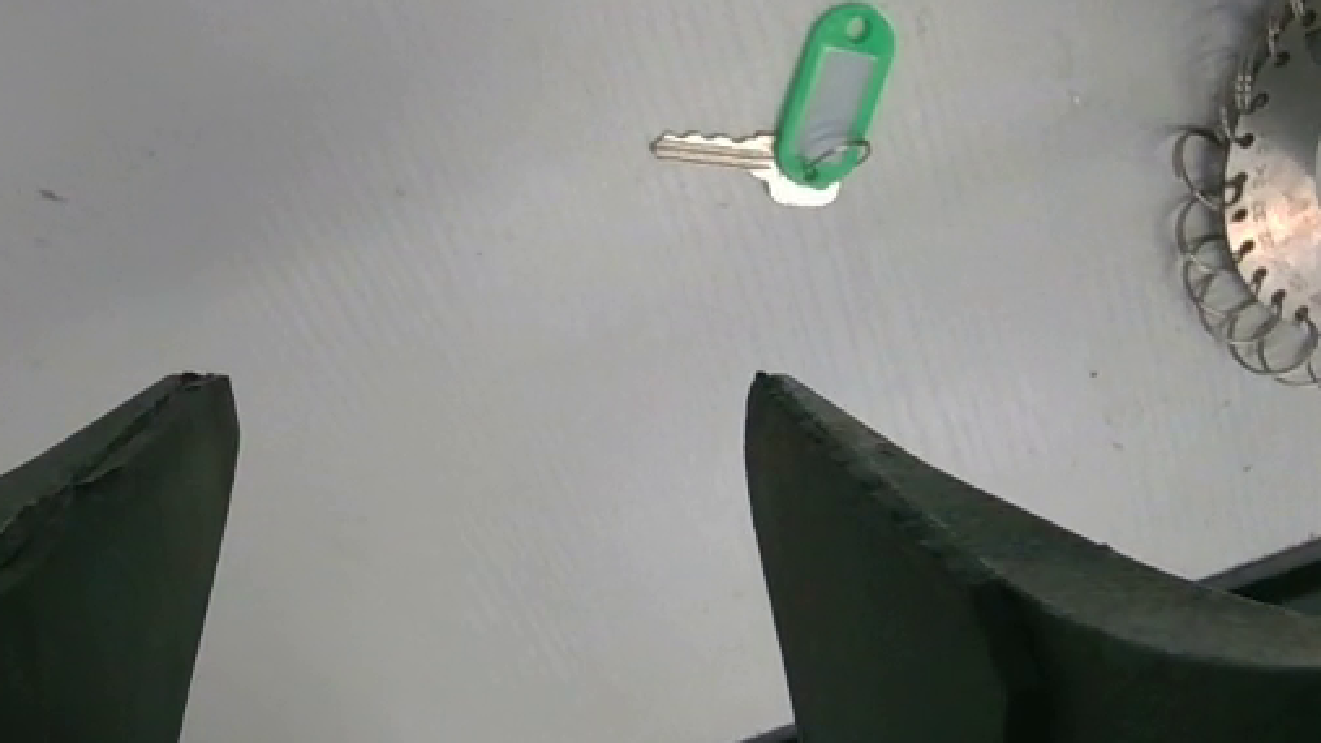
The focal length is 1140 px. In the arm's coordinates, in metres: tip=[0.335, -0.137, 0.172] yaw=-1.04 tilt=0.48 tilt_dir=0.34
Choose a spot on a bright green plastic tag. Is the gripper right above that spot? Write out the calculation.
Bright green plastic tag: pixel (824, 129)
Spot straight below the gripper: (437, 87)
Error right in the picture ≈ 0.103 m
Error up in the picture ≈ -0.013 m
Picture right, in the arm's axes = (cos(yaw), sin(yaw)) = (cos(-1.04), sin(-1.04)) = (0.506, -0.862)
Picture up, in the arm's axes = (-sin(yaw), cos(yaw)) = (0.862, 0.506)
Move = error right × picture right + error up × picture up = 0.103 × (0.506, -0.862) + (-0.013) × (0.862, 0.506) = (0.041, -0.095) m
Target = tip + move = (0.335, -0.137) + (0.041, -0.095) = (0.376, -0.232) m
Distance to move = √(0.041² + (-0.095)²) = 0.103 m
Lined up (within 0.02 m)? 0.103 ≥ 0.02, so no
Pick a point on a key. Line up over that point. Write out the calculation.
Key: pixel (686, 147)
Spot straight below the gripper: (437, 87)
Error right in the picture ≈ 0.066 m
Error up in the picture ≈ -0.018 m
Picture right, in the arm's axes = (cos(yaw), sin(yaw)) = (cos(-1.04), sin(-1.04)) = (0.506, -0.862)
Picture up, in the arm's axes = (-sin(yaw), cos(yaw)) = (0.862, 0.506)
Move = error right × picture right + error up × picture up = 0.066 × (0.506, -0.862) + (-0.018) × (0.862, 0.506) = (0.018, -0.066) m
Target = tip + move = (0.335, -0.137) + (0.018, -0.066) = (0.353, -0.203) m
Distance to move = √(0.018² + (-0.066)²) = 0.068 m
Already lined up (within 0.02 m)? 0.068 ≥ 0.02, so no
